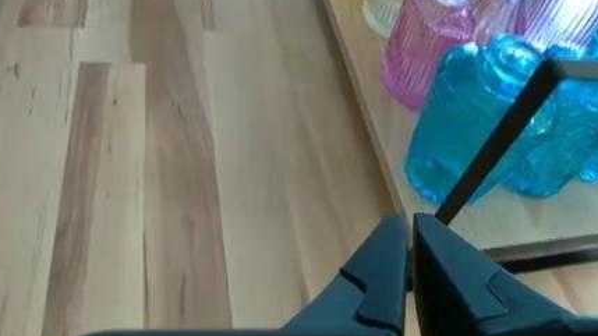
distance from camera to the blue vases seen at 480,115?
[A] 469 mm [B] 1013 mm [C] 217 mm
[C]
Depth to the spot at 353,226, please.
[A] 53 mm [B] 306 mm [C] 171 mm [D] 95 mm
[B]
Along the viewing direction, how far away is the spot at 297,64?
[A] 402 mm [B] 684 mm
[A]
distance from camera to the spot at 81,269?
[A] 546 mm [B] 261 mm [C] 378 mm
[B]
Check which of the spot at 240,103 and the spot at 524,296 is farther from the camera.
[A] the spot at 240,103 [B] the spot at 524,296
[A]
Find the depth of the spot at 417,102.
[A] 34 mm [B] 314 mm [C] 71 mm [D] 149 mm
[B]
